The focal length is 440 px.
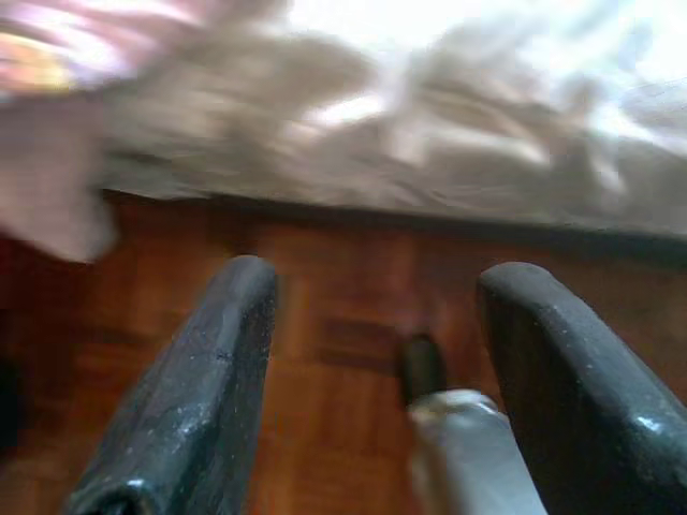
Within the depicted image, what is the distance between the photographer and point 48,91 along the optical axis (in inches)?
10.34

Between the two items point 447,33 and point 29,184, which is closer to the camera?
point 447,33

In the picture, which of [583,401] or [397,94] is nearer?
[583,401]

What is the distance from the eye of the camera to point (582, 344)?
0.065 meters

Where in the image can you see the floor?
[344, 323]

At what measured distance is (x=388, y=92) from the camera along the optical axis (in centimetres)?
26.7

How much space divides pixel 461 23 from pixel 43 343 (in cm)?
97.1

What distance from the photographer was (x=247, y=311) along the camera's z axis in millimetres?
75

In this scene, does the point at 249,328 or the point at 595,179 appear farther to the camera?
the point at 595,179

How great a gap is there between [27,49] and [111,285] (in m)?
0.716

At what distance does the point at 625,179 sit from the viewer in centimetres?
29.5

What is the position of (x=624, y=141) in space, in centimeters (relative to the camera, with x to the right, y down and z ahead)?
(17.9, -7.3, 27.6)

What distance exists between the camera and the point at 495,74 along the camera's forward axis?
25.9 centimetres

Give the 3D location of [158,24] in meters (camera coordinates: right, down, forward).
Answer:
(-0.109, -0.136, 0.253)

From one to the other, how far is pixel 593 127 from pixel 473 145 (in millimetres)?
74

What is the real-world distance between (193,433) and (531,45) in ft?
0.926

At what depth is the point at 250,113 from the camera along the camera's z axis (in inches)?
11.14

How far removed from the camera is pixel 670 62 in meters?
0.260
